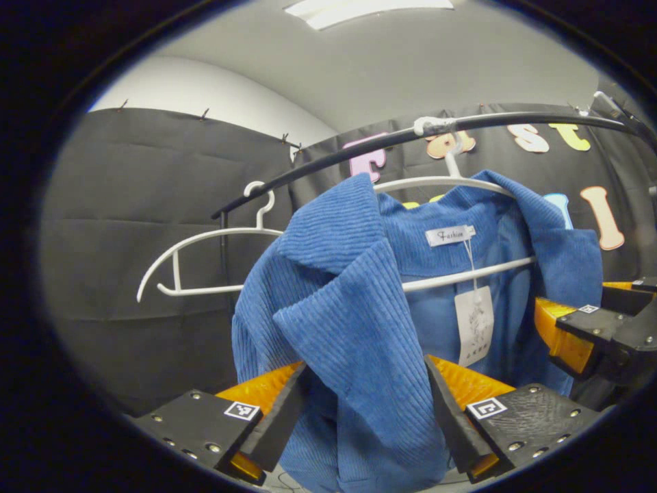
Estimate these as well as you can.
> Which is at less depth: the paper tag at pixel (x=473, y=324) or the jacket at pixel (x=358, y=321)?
The jacket is closer.
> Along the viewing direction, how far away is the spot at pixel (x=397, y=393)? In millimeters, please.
It's 86 mm away.
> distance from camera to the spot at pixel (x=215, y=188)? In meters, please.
It's 0.937 m away.
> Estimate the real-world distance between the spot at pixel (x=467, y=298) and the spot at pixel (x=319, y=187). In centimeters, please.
Approximately 109.4 cm.
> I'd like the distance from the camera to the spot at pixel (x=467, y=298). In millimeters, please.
The depth is 177 mm.
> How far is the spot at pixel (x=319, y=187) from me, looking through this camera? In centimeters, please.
Somewhere near 116.9 cm.
